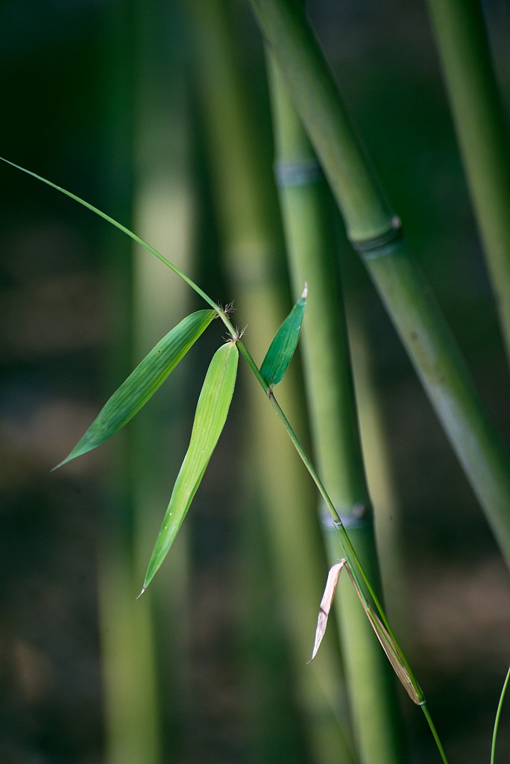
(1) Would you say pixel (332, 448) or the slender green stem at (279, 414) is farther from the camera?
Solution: Pixel (332, 448).
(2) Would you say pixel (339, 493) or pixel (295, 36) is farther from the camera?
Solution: Pixel (339, 493).
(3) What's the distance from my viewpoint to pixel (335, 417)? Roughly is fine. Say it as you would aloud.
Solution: Fifty-four centimetres.
